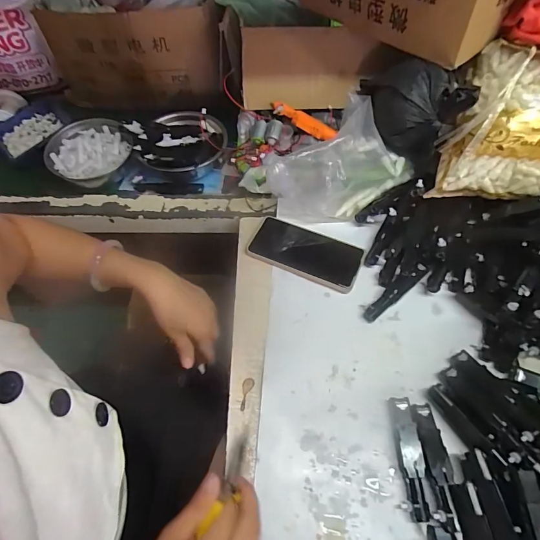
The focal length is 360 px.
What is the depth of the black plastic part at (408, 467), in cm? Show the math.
Opposite edges: (397, 398), (425, 522)
True size ≈ 13.9 cm
Apparent size = √((425 − 397)² + (522 − 398)²) = 127 px
Distance = focal length × true size / apparent size = 360 × 13.9 / 127 = 39.4 cm
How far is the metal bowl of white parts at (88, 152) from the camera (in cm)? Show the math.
Opposite edges: (43, 152), (131, 152)
True size ≈ 15.3 cm
Apparent size = 131 − 43 = 88 px
Distance = focal length × true size / apparent size = 360 × 15.3 / 88 = 62.6 cm
